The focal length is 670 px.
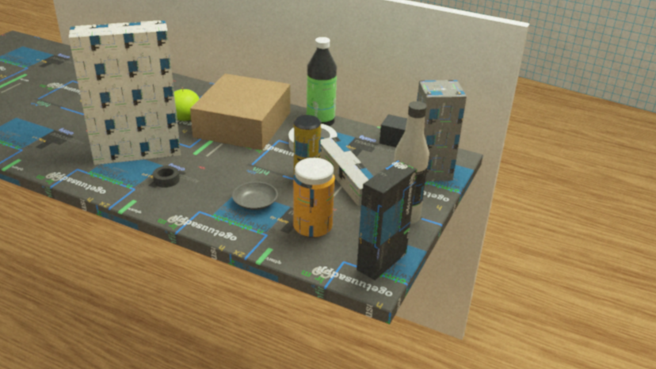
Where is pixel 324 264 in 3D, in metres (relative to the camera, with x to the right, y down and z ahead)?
(-0.006, 0.136, 1.133)

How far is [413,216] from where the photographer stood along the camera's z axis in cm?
122.6

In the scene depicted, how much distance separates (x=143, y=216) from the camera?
1228 mm

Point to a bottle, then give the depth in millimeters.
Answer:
[322, 83], 1456 millimeters

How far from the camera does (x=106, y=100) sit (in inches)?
50.93

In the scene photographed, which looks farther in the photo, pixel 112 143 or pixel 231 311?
pixel 231 311

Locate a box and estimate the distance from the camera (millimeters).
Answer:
[241,111], 1418 millimeters

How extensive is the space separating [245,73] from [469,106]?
2.087 ft

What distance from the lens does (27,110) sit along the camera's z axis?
5.063ft

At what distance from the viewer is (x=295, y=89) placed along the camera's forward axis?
180.5 centimetres

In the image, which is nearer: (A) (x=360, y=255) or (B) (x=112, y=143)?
(A) (x=360, y=255)

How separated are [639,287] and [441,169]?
1.245 metres

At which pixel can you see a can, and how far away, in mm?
[306,138], 1262 mm

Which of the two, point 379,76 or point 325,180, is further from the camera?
point 379,76

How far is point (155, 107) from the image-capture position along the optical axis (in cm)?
132.8

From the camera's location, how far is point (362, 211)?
105.1 cm

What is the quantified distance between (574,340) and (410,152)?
1.172 m

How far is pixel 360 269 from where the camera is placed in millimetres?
1115

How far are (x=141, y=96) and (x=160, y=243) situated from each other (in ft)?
3.625

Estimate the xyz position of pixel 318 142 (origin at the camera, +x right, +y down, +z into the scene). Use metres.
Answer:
(-0.019, -0.081, 1.279)
